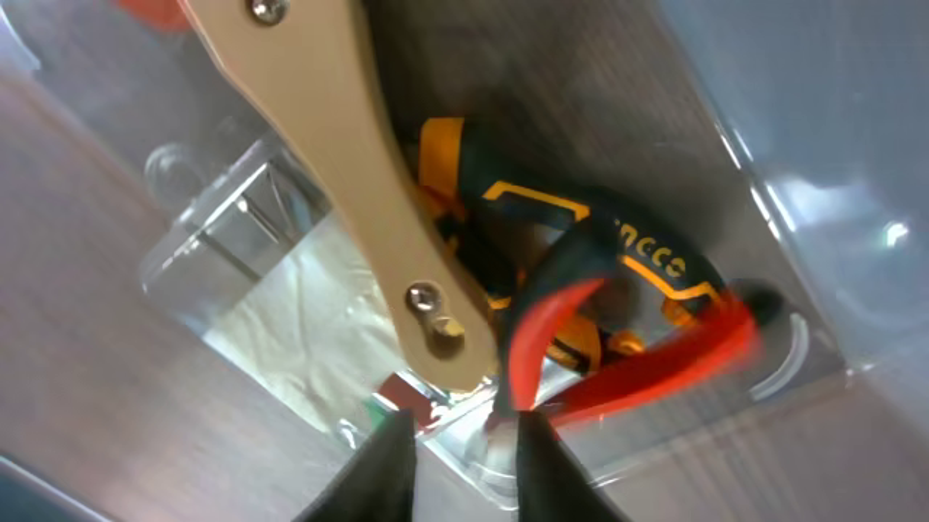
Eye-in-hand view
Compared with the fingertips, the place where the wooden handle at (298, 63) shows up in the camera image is higher.
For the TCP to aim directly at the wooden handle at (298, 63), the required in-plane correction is 3.5 centimetres to the left and 6.8 centimetres up.
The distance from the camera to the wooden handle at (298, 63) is 10.1 centimetres.
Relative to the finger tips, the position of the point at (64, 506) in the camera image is lower.
